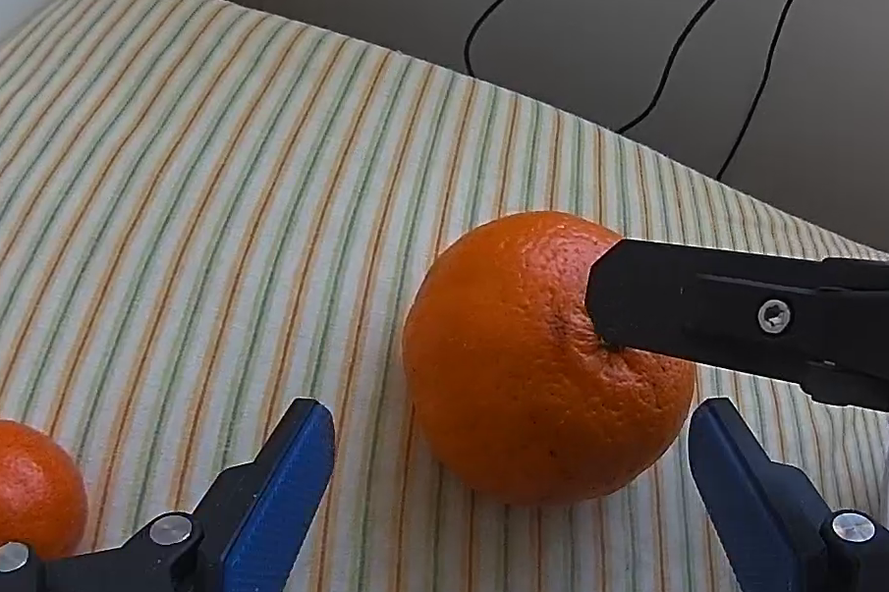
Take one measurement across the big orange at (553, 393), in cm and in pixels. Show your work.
Actual span ≈ 6.7 cm
Edge pixels: (463, 236), (610, 492)
Span in pixels = √((610 - 463)² + (492 - 236)²) = 295 px
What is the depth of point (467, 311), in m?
0.126
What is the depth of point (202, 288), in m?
0.148
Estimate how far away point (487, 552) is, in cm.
13.7
